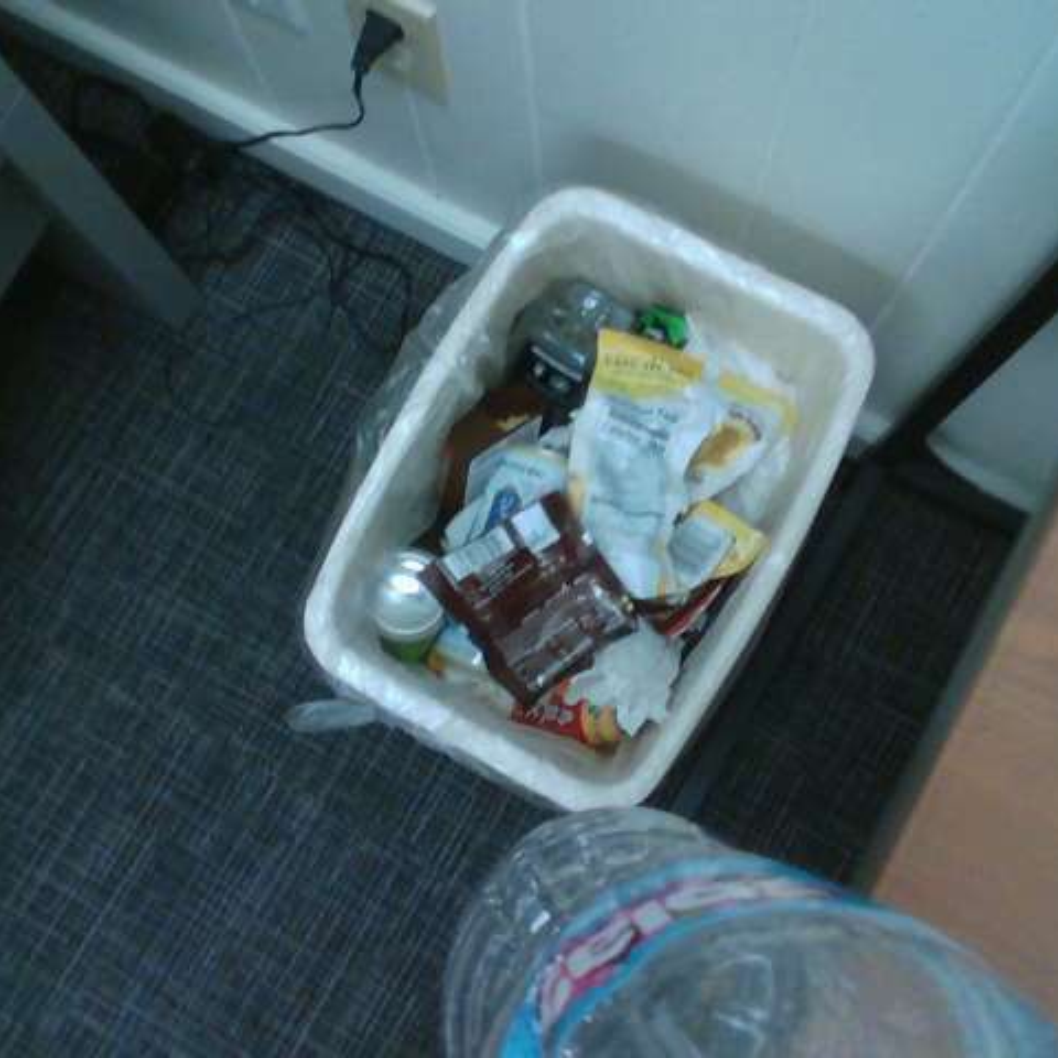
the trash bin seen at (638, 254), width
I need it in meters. Approximately 0.225 m.
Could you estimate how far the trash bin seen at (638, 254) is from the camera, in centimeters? Approximately 76.0 cm.
